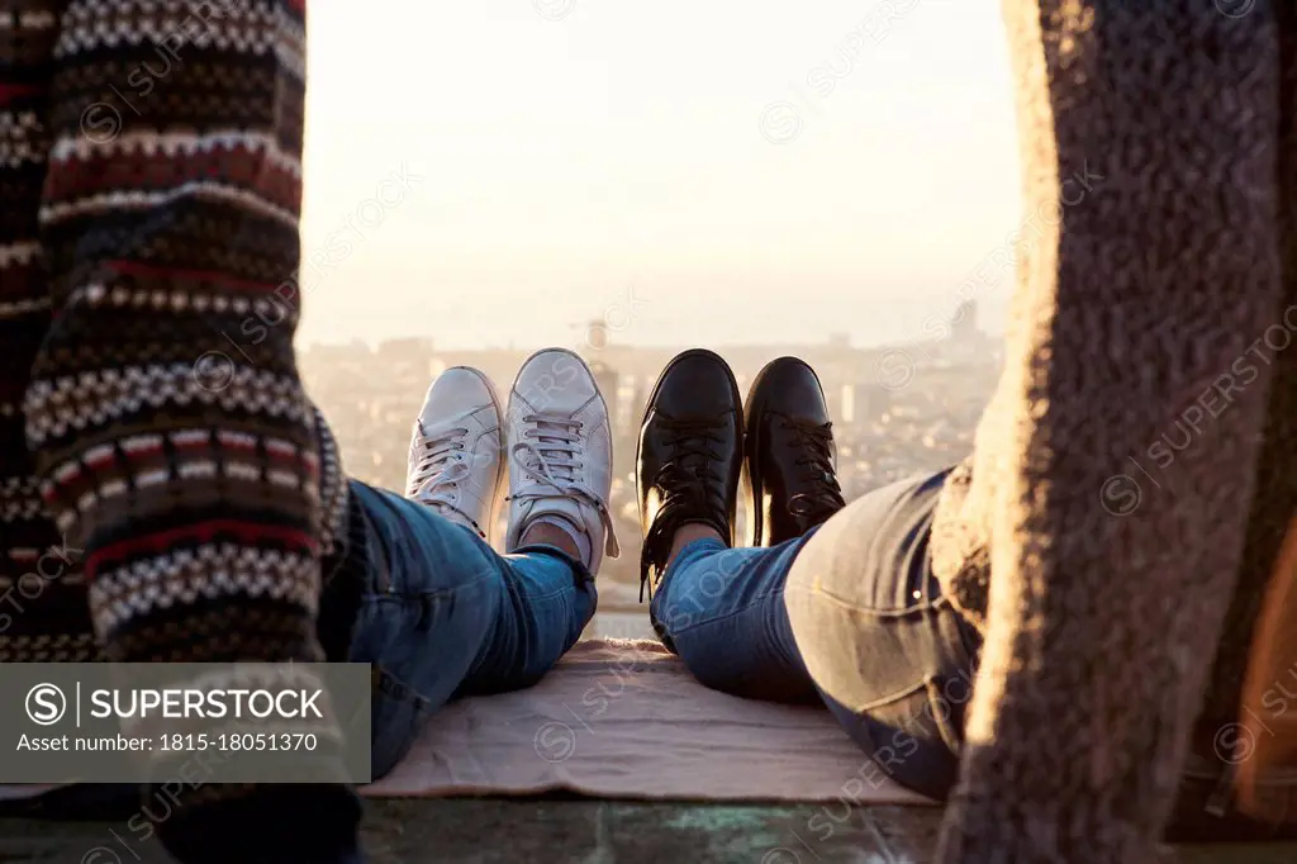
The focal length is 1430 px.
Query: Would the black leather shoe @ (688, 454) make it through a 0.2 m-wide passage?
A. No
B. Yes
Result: B
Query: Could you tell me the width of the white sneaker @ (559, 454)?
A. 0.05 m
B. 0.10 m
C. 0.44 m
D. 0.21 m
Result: B
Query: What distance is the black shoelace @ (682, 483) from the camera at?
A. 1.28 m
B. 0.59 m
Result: A
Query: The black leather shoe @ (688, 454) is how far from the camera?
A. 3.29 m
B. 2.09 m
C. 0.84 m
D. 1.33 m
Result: D
